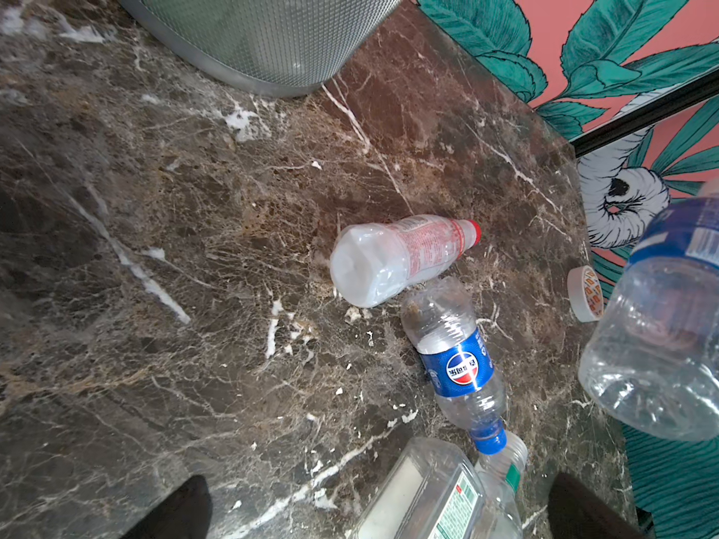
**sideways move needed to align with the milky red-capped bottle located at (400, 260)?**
Right: 1.9 centimeters.

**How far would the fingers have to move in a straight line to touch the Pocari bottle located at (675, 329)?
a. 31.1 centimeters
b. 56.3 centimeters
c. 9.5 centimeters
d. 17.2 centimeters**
d. 17.2 centimeters

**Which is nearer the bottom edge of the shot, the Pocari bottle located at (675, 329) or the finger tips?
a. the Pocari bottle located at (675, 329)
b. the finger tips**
b. the finger tips

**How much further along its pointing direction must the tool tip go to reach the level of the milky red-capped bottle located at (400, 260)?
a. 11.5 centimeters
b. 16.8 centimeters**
b. 16.8 centimeters

